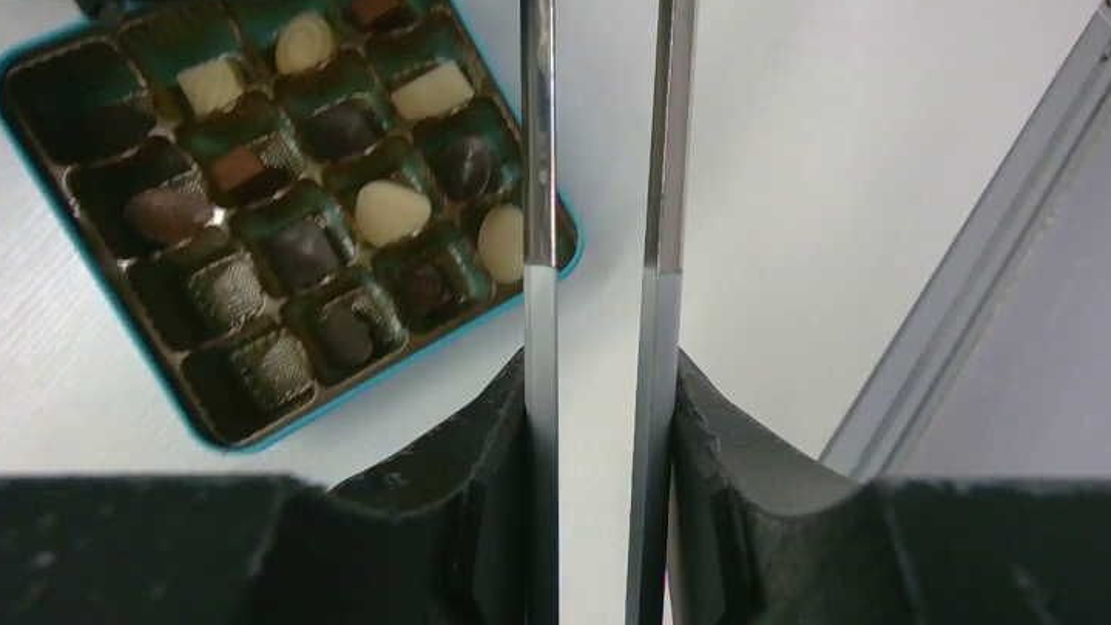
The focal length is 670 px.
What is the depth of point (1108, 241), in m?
0.451
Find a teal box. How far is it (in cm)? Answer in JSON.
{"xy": [272, 324], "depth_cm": 29.2}
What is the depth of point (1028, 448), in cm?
40.8
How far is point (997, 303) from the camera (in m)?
0.488
